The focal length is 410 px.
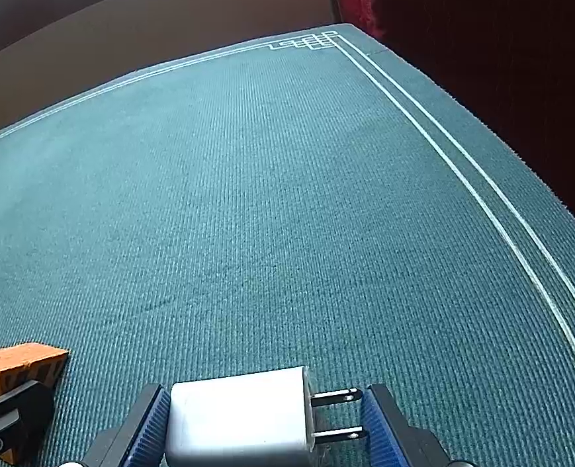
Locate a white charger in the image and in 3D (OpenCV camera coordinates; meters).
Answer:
(242,432), at (-0.012, 0.054, 0.100)

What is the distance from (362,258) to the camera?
0.568 feet

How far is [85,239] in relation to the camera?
222mm

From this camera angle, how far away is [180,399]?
4.34 inches

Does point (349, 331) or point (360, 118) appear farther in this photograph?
point (360, 118)

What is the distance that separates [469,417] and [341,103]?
24.2cm

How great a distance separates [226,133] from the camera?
28.8 cm

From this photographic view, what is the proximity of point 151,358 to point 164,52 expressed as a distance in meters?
0.665

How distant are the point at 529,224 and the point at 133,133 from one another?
0.303 meters

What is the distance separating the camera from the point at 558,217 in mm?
172

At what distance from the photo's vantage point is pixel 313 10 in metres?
0.654

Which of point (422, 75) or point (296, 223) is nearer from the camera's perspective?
point (296, 223)

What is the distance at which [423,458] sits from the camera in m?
0.074

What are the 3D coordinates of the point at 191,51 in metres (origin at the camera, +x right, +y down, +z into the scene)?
(-0.169, -0.336, 0.677)

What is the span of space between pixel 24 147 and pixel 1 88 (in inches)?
16.51

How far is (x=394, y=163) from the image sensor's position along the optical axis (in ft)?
0.738

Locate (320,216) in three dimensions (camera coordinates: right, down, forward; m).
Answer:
(0.016, -0.008, 0.199)

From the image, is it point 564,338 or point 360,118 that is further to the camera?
point 360,118
